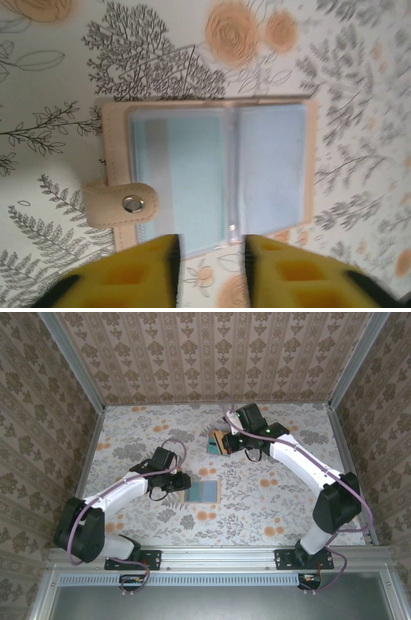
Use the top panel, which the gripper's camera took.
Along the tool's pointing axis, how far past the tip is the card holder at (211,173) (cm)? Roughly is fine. 7 cm
